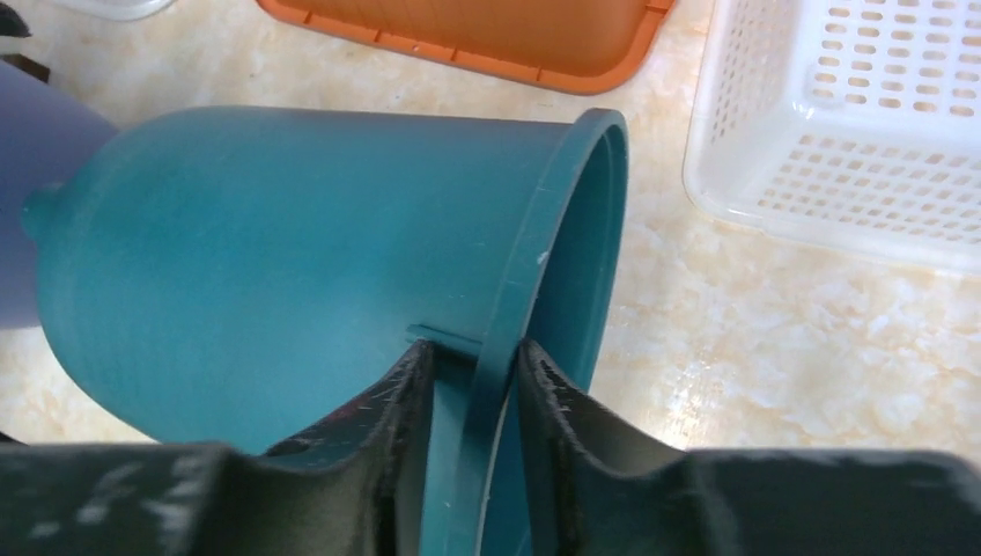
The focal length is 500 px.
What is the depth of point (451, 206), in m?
0.161
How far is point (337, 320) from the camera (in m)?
0.160
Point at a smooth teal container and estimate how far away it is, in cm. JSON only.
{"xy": [278, 255], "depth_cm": 17.3}
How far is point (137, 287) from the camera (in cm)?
19.6
